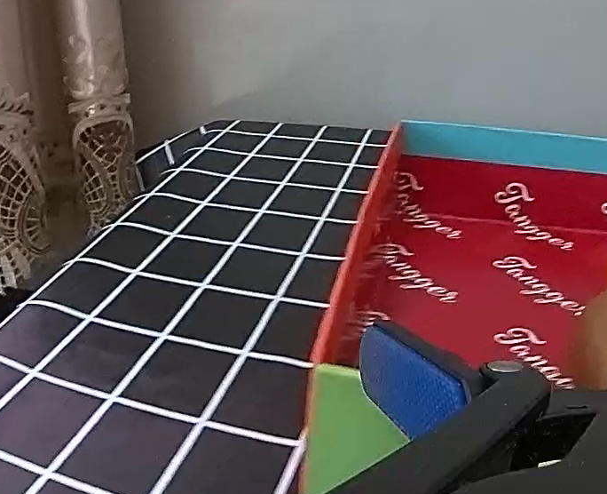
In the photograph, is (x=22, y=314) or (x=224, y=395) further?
(x=22, y=314)

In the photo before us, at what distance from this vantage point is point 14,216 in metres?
0.55

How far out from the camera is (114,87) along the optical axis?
57.9cm

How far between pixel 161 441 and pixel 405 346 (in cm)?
13.8

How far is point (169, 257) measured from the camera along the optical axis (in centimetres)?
36.1

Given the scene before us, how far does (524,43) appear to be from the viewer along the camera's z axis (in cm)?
54.5

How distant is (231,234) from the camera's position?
38.7 centimetres

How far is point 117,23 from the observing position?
0.56m

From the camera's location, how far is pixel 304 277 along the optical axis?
34.6 cm

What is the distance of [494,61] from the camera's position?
557 mm

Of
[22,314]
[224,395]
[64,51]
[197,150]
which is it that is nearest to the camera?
[224,395]

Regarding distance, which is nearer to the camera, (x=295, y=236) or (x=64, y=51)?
(x=295, y=236)

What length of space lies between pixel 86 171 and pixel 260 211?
256mm

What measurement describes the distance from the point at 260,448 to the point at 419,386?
130 millimetres

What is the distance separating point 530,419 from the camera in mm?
92

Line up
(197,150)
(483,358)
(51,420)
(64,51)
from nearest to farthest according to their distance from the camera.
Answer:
(51,420), (483,358), (197,150), (64,51)

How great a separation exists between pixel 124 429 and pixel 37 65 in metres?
0.42

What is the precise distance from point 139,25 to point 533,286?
1.521 ft

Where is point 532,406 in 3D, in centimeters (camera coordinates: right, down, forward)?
(3.4, 2.3, 9.2)

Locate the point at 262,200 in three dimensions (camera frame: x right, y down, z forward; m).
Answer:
(-0.027, -0.030, 0.431)

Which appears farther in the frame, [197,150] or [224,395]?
[197,150]

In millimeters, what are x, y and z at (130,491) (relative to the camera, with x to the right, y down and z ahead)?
(-55, 85, 212)

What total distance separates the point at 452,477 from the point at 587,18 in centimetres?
54.9
